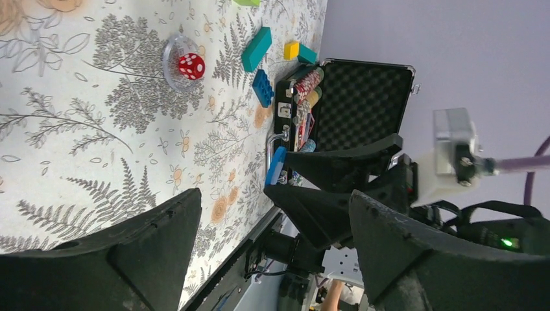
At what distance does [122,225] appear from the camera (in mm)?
93

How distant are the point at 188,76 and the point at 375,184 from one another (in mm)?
203

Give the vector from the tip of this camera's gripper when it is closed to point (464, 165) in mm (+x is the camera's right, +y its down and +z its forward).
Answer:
(132, -14, 42)

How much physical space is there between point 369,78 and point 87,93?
599 mm

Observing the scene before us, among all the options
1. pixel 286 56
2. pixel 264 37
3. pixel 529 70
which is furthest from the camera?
pixel 529 70

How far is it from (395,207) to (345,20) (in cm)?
69.5

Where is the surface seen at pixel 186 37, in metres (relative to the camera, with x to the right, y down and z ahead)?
(-0.085, -0.115, 0.262)

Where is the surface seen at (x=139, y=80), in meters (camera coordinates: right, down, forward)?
(-0.111, -0.063, 0.224)

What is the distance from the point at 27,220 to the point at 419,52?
32.22 inches

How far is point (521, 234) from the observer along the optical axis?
7.69 inches

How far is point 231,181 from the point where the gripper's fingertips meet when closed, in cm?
28.4

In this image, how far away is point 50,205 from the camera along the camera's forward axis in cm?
17.9

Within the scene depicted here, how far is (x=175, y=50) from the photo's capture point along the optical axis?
25.0 centimetres

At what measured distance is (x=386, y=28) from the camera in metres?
0.73

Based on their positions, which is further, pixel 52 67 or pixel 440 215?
pixel 440 215

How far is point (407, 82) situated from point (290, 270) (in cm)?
49.7

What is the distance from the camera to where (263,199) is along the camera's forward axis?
23.37 inches

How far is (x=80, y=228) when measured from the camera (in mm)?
203

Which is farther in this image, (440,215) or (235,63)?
(235,63)

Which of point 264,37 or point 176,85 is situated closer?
point 176,85

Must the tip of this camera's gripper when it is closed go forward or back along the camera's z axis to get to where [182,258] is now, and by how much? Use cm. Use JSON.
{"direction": "back", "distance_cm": 2.8}

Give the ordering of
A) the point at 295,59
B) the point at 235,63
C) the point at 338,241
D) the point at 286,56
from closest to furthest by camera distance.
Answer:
1. the point at 338,241
2. the point at 235,63
3. the point at 286,56
4. the point at 295,59

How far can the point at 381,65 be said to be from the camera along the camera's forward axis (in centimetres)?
63.0

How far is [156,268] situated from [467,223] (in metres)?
0.26

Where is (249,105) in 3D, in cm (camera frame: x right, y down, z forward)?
(-4.1, -8.2, 42.8)

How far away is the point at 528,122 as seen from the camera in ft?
2.21

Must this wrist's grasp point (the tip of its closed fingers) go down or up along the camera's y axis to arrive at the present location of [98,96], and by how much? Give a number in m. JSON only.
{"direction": "up", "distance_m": 0.062}
